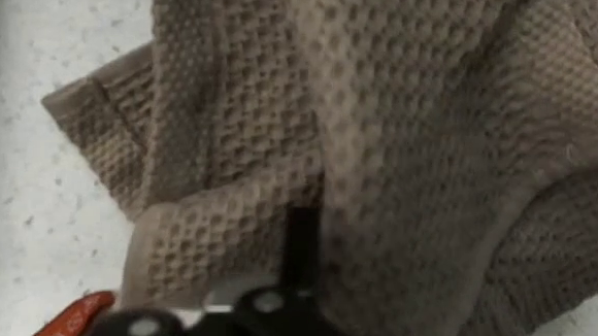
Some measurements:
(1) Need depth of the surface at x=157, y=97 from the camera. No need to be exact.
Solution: roughly 8 in
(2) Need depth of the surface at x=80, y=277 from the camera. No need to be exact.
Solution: roughly 10 in
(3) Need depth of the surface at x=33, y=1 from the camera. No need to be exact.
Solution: roughly 9 in
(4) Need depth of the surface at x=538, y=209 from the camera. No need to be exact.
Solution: roughly 9 in
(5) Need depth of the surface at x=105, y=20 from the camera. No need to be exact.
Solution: roughly 9 in
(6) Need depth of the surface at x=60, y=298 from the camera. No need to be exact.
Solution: roughly 10 in
